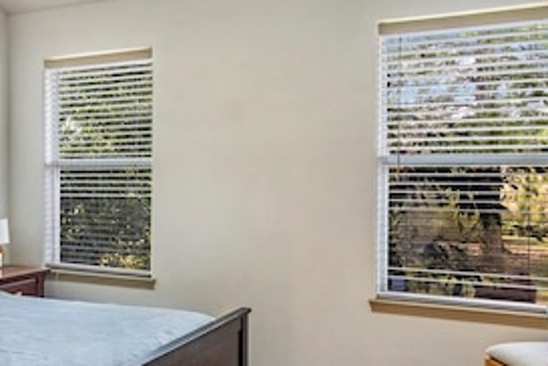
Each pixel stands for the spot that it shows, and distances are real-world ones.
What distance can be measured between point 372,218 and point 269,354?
104 centimetres

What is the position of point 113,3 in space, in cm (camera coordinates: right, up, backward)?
(-112, 125, -418)

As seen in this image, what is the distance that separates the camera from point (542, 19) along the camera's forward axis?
3237 millimetres

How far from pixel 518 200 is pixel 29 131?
3.32m

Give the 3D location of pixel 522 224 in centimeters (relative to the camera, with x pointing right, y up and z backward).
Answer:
(127, -20, -335)

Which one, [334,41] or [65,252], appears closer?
[334,41]

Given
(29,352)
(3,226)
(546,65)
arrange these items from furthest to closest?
(3,226) → (546,65) → (29,352)

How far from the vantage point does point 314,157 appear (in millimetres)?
3662

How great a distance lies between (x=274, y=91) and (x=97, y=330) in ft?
5.97

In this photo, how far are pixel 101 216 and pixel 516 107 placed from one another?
2762mm

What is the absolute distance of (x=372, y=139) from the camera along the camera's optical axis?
11.6 feet

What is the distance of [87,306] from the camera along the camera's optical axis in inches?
119

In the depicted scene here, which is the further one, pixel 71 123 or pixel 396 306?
pixel 71 123

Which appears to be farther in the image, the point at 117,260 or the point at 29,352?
the point at 117,260

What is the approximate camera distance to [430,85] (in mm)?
3477

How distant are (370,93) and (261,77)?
0.67 meters

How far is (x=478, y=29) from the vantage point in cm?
335

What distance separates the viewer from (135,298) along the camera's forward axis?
4.18 m

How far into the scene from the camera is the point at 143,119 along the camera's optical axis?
165 inches

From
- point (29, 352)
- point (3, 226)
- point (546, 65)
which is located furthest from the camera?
point (3, 226)

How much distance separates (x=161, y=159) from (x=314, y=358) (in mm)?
1570

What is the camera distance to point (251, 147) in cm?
381

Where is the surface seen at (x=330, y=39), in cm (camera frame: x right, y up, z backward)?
(32, 84, -361)
